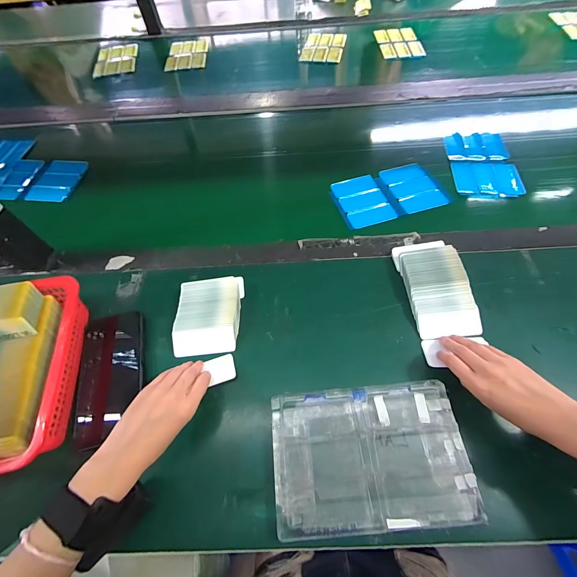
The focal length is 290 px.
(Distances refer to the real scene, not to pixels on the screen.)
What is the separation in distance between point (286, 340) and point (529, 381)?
0.269 metres

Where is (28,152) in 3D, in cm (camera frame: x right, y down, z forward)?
(-62.1, -32.3, 69.1)

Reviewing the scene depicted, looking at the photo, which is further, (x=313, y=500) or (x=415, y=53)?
(x=415, y=53)

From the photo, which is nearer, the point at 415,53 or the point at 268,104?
the point at 268,104

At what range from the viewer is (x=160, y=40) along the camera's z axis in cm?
101.4

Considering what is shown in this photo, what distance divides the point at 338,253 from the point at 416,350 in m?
0.186

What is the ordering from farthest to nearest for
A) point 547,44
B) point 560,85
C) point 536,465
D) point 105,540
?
point 547,44 → point 560,85 → point 536,465 → point 105,540

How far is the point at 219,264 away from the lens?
1.532ft

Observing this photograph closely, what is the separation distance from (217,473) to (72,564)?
0.135 m

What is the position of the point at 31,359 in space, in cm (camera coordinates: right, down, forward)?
(-32.7, 9.1, 36.9)

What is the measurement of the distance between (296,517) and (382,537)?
3.41 inches

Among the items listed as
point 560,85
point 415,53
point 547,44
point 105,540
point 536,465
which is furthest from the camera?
point 547,44

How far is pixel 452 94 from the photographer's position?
711mm

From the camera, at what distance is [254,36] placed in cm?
112.8

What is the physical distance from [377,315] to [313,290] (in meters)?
0.098

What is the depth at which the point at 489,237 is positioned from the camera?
0.474 m

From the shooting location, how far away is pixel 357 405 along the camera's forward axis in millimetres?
341

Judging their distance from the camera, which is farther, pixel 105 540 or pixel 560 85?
pixel 560 85

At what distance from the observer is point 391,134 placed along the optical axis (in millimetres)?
636

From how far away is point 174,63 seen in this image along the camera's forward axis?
0.870 m

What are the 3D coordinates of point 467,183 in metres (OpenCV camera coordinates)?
(0.344, -0.201, 0.554)

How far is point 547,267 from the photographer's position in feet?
1.444

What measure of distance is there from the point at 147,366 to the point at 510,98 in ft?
3.225
